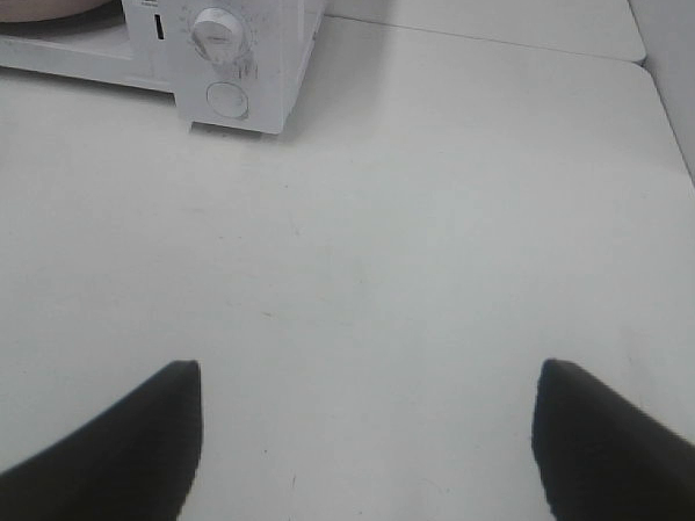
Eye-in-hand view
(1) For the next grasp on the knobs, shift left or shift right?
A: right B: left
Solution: B: left
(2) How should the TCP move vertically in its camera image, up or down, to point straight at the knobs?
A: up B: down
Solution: A: up
